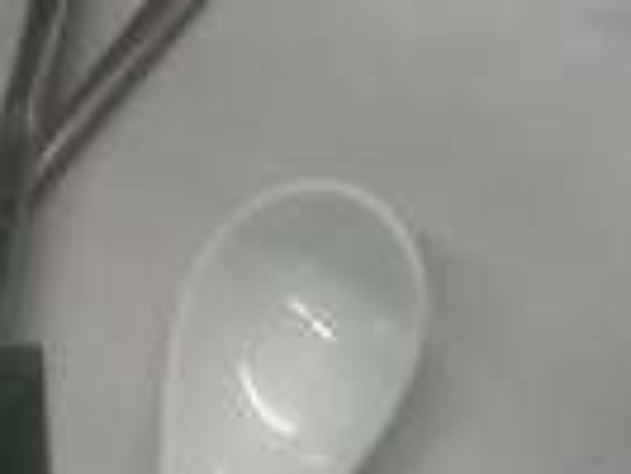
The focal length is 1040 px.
Which is further into the scene, the surface at x=538, y=144 or the surface at x=576, y=419?
Answer: the surface at x=538, y=144
How far is the surface at x=239, y=362 away from the surface at x=576, y=419? (Unit: cm)
Answer: 5.7 cm
Guess how far the surface at x=92, y=462 is from the lens. (Unit: cm)
Answer: 17.7 cm
Would the surface at x=135, y=319 be farther from the viewpoint than the surface at x=315, y=433?
Answer: yep
Which is more close to camera, the surface at x=528, y=196 or the surface at x=239, y=362?
Answer: the surface at x=239, y=362
Not the pixel distance, the real one: how far is the surface at x=315, y=433 from the surface at x=135, y=319? (Unit: cm)
Answer: 4.9 cm
